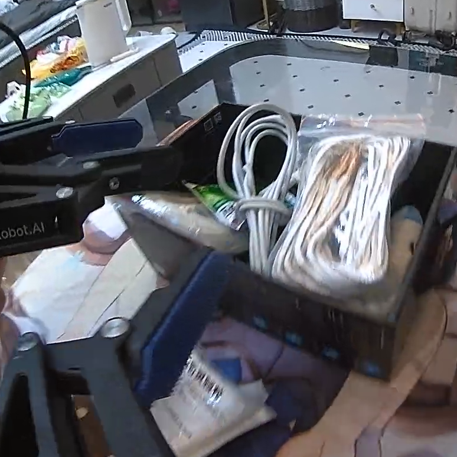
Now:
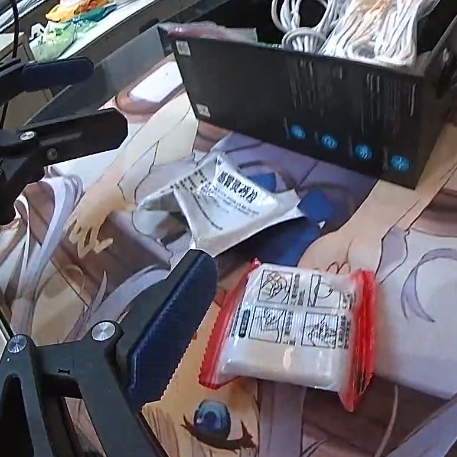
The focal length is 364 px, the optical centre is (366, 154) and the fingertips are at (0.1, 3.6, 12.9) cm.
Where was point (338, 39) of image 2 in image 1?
[296, 229]
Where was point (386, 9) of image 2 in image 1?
[355, 171]
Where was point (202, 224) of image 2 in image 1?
[171, 429]
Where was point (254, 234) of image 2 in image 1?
[223, 443]
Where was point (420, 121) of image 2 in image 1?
[393, 337]
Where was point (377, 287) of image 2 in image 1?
out of view
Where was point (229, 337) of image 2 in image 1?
out of view
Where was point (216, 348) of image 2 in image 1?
out of view
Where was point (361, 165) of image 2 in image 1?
[330, 360]
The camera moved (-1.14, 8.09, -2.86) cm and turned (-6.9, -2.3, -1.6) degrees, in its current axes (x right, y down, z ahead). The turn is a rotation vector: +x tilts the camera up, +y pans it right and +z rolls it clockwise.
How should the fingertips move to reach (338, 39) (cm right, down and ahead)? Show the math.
In image 1: (296, 229)
Lens distortion: small
Corrected for the turn = (296, 229) rotated by (6.9, 2.3, 1.6) degrees = (311, 182)
Shift in y = 182 − 39 = 143 px
Pixels from centre = 182 − 154 = 28 px
Depth = (focal length × move down − pixels from centre × move ahead) ÷ shift = (364 × 8.09 − 28 × (-2.86)) ÷ 143 = (2944.76 − (-80.08)) ÷ 143 = 3024.84 ÷ 143 = 21.2 cm
Right of the camera ≈ -1.7 cm
Down from the camera ≈ -6.9 cm
From the fingertips = (right, down, depth) − fingertips = (-1.7, -6.9, 21.2) − (0.1, 3.6, 12.9) = (-1.8, -10.5, 8.3) cm
Would closing now pinch that exact spot? no
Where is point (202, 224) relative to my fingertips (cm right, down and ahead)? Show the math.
In image 1: (171, 429)
Lens distortion: too large to triangulate
Depth by eye ≈ 16.6 cm
Right of the camera ≈ -8.2 cm
Down from the camera ≈ 3.5 cm
From the fingertips = (right, down, depth) − fingertips = (-8.2, 3.5, 16.6) − (0.1, 3.6, 12.9) = (-8.3, -0.1, 3.7) cm
Would closing now pinch that exact spot? no
